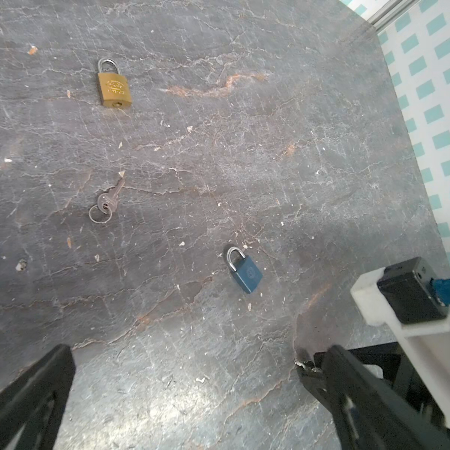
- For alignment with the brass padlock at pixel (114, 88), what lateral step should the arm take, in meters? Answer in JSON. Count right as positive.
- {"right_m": -0.067}
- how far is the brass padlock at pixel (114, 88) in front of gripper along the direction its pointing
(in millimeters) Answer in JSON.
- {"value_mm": 178}
